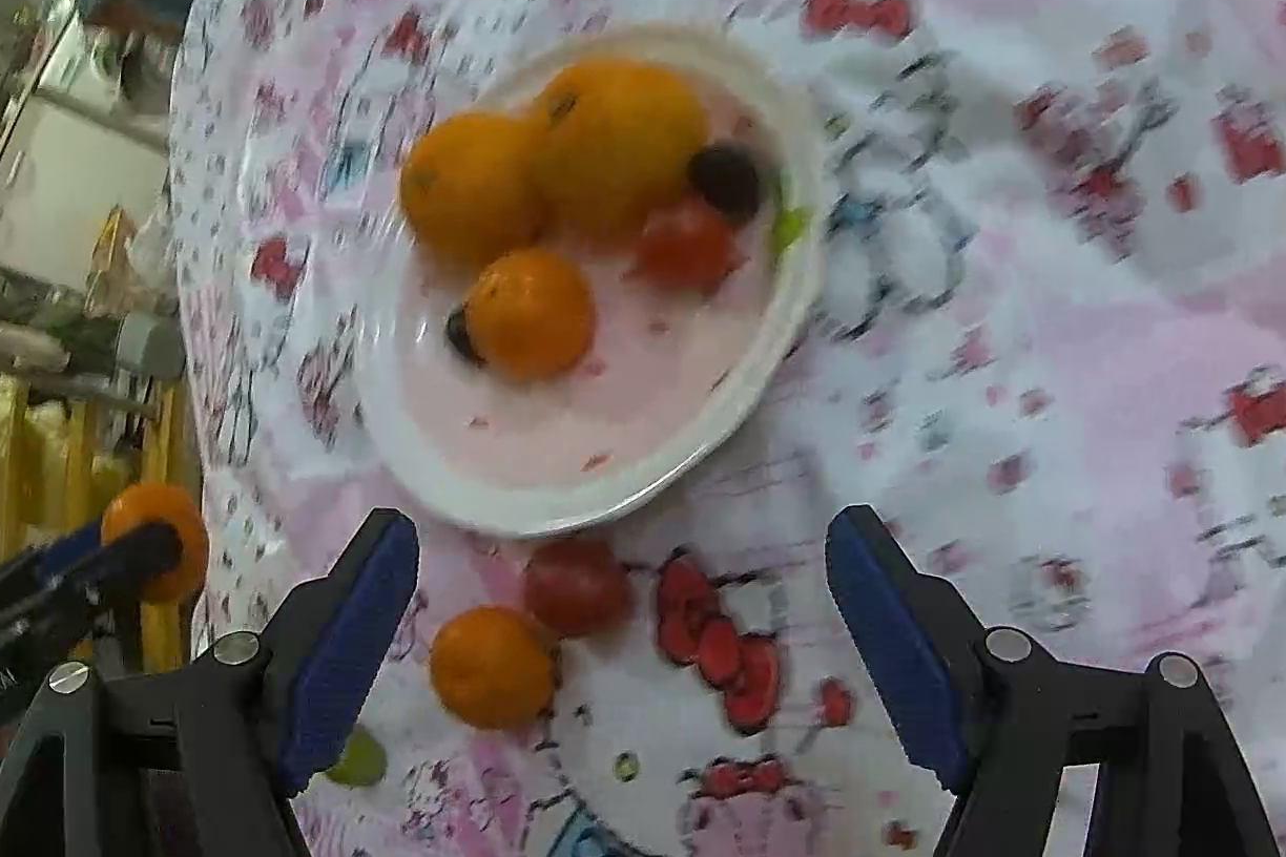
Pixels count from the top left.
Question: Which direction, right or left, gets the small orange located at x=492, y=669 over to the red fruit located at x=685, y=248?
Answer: right

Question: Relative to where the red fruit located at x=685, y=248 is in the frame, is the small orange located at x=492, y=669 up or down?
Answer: down

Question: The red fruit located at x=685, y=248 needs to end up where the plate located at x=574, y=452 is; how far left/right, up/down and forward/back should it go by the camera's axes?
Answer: left by 0.035 m, down by 0.065 m and forward by 0.015 m

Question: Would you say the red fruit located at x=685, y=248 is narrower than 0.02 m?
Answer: no

